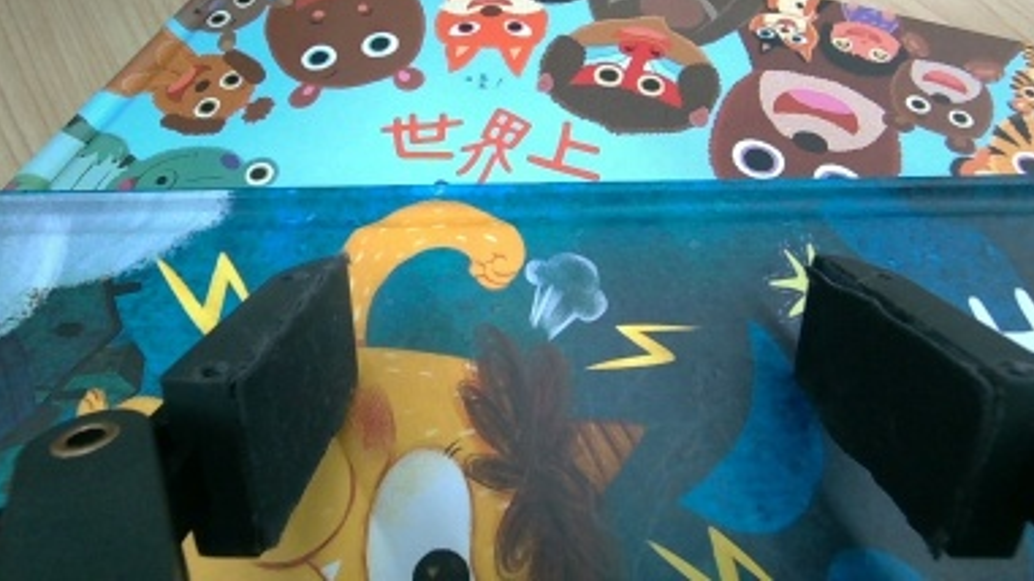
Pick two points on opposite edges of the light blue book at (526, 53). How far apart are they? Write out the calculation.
Actual span ≈ 23.1 cm
Endpoints: (132, 61), (1016, 45)
Span in the image = √((1016 - 132)² + (61 - 45)²) = 884 px
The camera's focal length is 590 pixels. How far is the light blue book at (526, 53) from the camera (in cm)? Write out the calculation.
Depth = focal length · actual span / span in the image = 590 · 23.1 / 884 = 15.4 cm
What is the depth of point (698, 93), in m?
0.15
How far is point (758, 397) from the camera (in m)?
0.10
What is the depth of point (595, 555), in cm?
8.8
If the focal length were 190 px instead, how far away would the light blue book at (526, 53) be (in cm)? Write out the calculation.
Depth = focal length · actual span / span in the image = 190 · 23.1 / 884 = 5.0 cm
